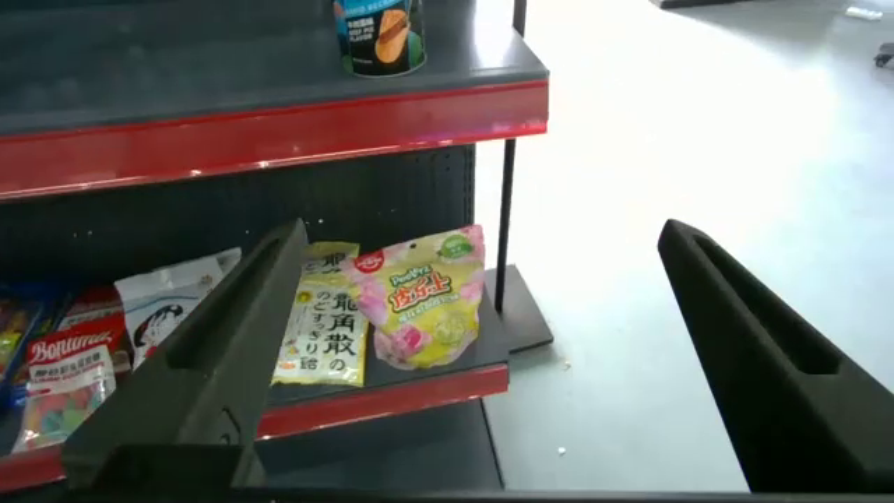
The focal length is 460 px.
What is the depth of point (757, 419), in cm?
8.5
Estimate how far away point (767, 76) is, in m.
2.279
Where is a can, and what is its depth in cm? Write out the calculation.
Position in the image: (380, 23)
Edge pixels: (338, 38), (423, 38)
Apparent size = 423 − 338 = 85 px
Physical size ≈ 6.1 cm
Distance = focal length × physical size / apparent size = 460 × 6.1 / 85 = 33.0 cm
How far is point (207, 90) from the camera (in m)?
0.329
